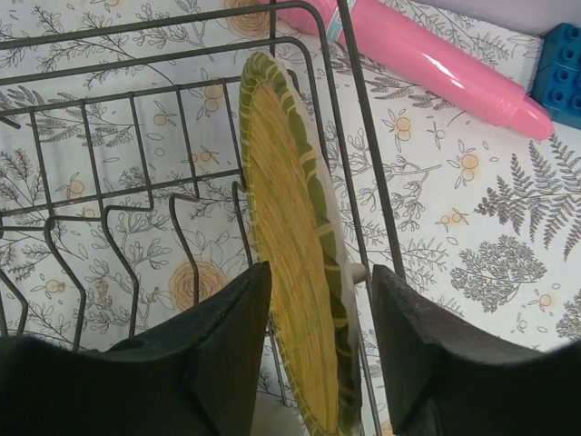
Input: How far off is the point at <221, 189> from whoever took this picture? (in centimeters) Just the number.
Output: 28.0
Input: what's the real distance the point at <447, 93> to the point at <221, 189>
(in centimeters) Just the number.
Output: 17.2
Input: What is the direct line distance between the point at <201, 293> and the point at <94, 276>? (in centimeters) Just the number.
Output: 7.3
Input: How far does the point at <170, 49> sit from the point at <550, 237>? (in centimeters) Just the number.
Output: 31.3
